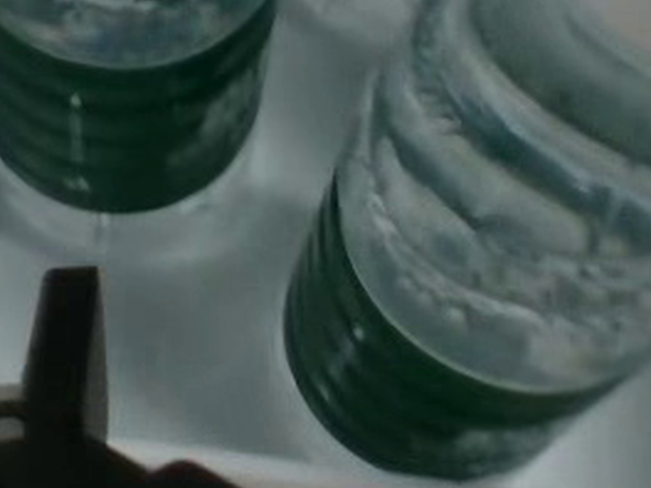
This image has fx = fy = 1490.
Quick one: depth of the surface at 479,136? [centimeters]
~19.3 centimeters
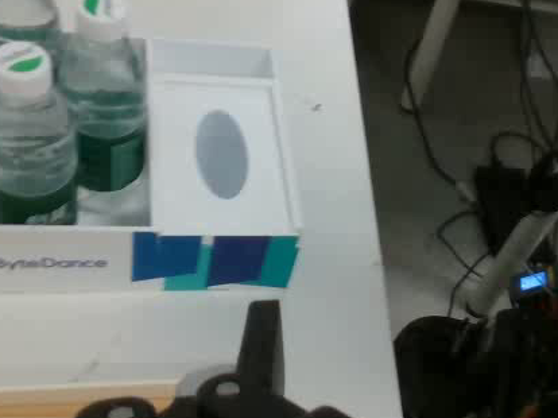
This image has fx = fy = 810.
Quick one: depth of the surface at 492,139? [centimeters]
~162.5 centimeters
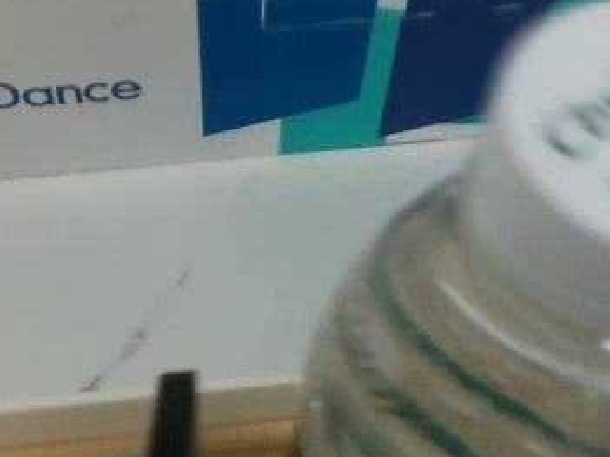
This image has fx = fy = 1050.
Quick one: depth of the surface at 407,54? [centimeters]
~30.3 centimeters
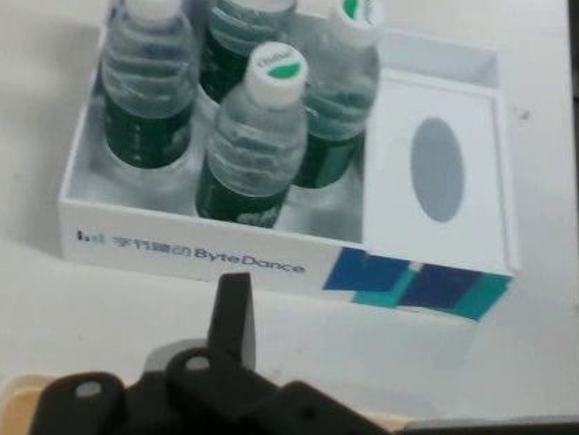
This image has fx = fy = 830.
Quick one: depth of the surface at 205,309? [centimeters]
~57.4 centimeters
